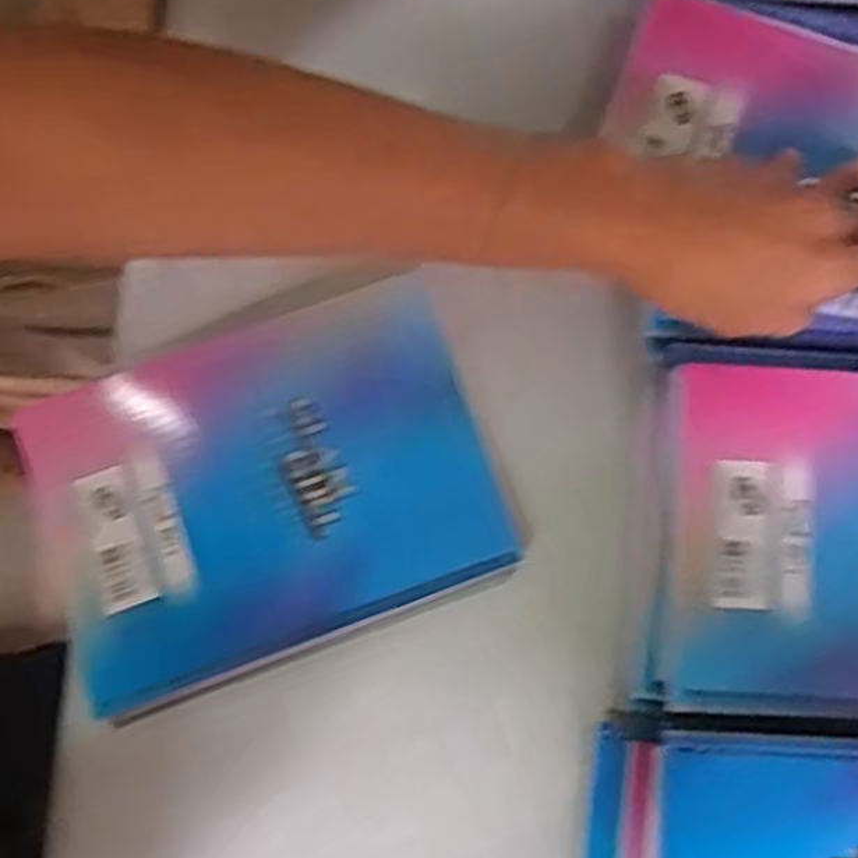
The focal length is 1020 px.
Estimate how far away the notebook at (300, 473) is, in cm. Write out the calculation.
Endpoints: (51, 573), (471, 408)
Real span ~ 20.4 cm
Span in pixels = sqrt((471 - 51)**2 + (573 - 408)**2) = 451 px
Distance = focal length * real span / span in pixels = 1020 * 20.4 / 451 = 46.1 cm
